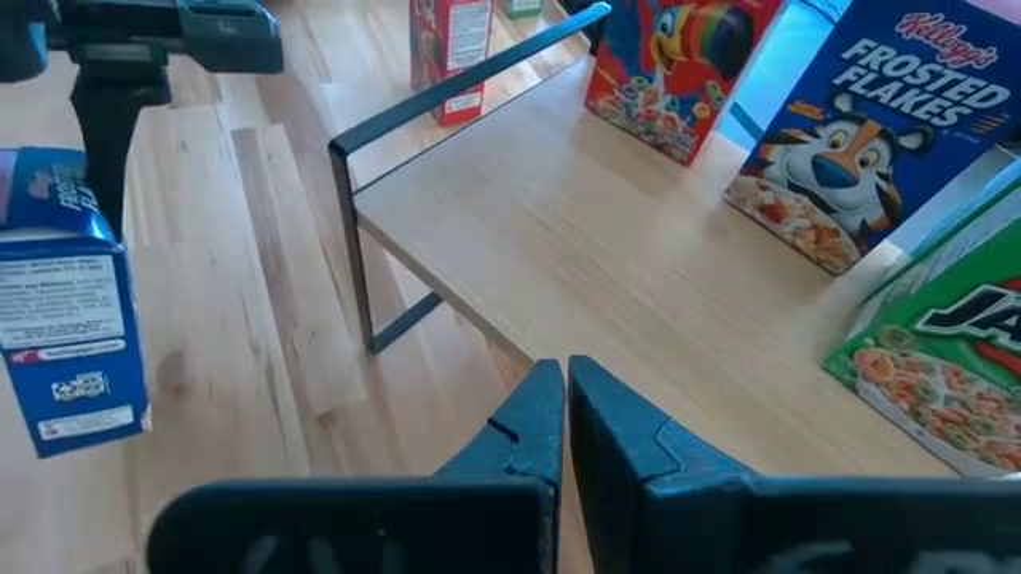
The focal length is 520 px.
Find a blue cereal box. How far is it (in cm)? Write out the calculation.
Location: (898, 109)
Edge pixels: (808, 69), (958, 172)
Size in pixels = √((958 − 808)² + (172 − 69)²) = 182 px
Real size ≈ 7.0 cm
Distance from the camera = focal length × real size / size in pixels = 520 × 7.0 / 182 = 20.0 cm
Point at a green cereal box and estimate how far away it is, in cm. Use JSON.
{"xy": [927, 359], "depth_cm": 19.1}
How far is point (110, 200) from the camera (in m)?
0.21
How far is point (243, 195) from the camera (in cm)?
41.7
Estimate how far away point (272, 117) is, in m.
0.47
